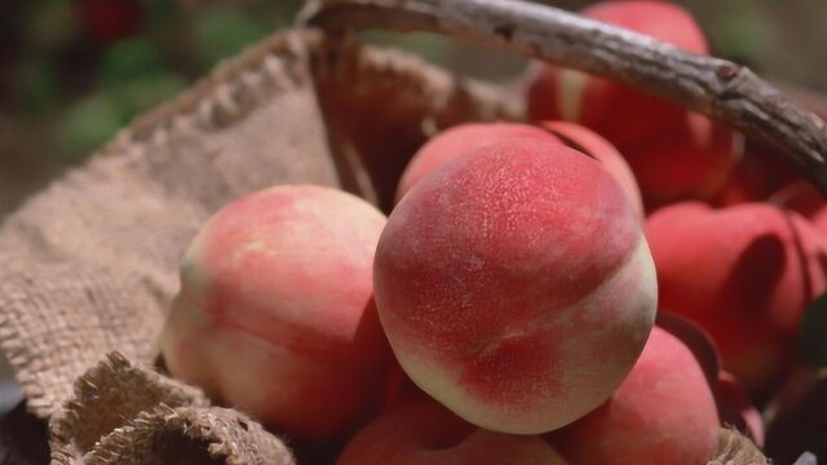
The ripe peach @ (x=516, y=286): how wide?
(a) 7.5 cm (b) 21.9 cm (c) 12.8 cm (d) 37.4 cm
a
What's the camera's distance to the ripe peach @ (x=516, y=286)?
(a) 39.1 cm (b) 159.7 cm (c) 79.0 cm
a
